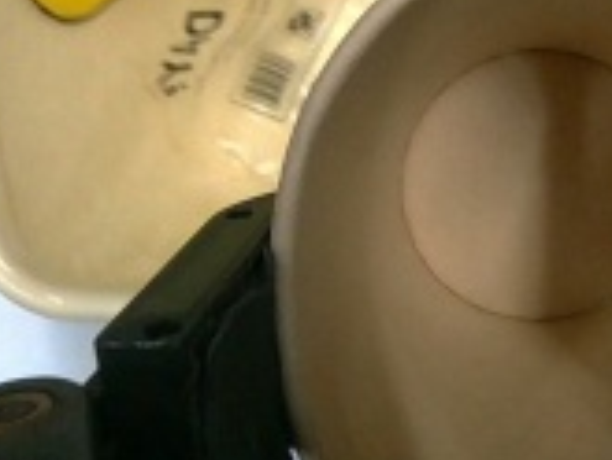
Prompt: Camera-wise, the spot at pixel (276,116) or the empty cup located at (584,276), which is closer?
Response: the empty cup located at (584,276)

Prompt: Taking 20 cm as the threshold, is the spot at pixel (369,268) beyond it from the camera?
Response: no

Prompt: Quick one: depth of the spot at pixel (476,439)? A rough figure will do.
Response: 4 in

